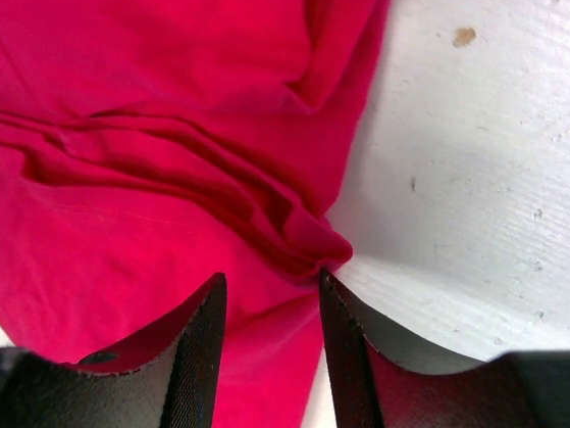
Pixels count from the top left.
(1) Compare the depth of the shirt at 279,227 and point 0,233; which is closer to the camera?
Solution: shirt at 279,227
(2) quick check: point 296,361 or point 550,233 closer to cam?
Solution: point 550,233
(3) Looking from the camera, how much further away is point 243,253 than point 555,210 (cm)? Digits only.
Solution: 3.5
